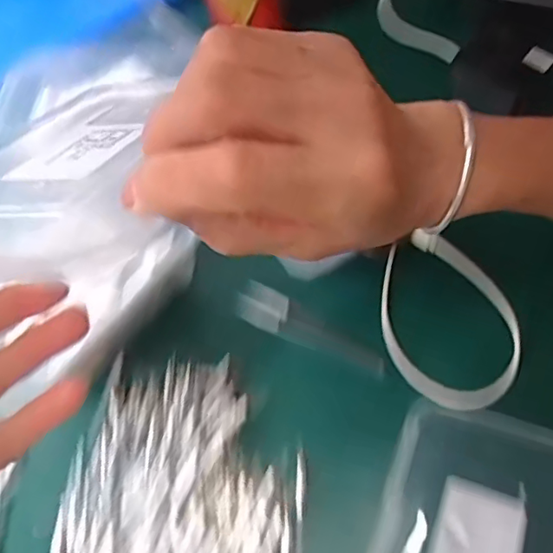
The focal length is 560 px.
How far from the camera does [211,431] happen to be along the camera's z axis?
1.278ft

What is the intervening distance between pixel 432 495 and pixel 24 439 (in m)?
0.249

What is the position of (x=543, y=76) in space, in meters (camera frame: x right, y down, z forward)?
(0.258, -0.192, 0.494)

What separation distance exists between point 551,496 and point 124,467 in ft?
0.900

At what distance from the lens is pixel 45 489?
0.406 metres

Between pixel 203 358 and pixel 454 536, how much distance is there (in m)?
0.206

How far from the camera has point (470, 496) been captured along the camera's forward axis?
1.143 ft

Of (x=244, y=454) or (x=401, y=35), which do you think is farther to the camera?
(x=401, y=35)

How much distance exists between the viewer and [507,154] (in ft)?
0.787

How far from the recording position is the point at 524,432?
0.362 metres

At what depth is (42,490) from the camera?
406 millimetres

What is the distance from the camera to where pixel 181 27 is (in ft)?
1.743

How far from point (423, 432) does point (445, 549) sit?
72mm

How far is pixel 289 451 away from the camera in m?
0.384

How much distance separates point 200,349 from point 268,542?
0.449 feet

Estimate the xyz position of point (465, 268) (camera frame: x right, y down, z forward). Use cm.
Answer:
(14.1, -0.6, 39.7)

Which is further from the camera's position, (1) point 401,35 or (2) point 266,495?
(1) point 401,35

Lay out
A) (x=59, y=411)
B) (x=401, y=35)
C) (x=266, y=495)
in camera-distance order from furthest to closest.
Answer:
(x=401, y=35) > (x=266, y=495) > (x=59, y=411)

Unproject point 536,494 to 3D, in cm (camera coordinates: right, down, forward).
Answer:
(17.0, 14.0, 34.6)

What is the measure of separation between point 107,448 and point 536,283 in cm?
32.6

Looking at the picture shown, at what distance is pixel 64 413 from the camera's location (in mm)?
225

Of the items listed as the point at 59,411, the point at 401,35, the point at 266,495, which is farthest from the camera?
the point at 401,35

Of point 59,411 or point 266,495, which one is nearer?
point 59,411
